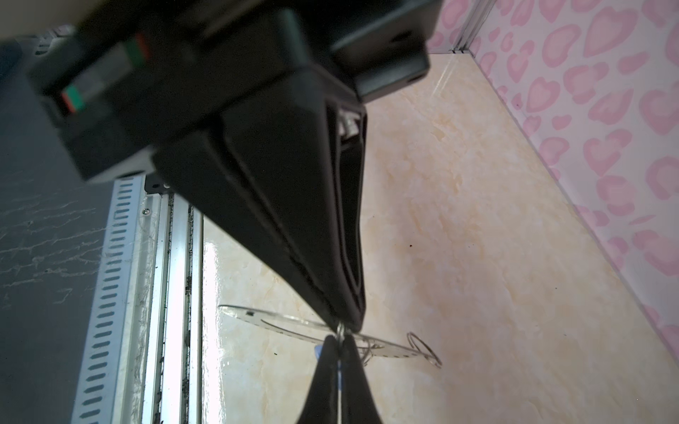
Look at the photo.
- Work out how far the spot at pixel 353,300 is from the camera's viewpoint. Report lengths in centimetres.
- About 8.4 centimetres
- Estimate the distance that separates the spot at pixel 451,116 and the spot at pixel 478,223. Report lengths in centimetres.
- About 26.0 centimetres
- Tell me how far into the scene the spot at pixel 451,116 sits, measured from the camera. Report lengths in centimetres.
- About 56.1 centimetres
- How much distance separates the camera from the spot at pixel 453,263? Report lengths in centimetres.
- About 40.5 centimetres
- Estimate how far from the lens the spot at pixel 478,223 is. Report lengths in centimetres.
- About 44.4 centimetres
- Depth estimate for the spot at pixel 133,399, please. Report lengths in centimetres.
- About 27.9 centimetres
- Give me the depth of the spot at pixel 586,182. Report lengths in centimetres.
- About 49.2 centimetres
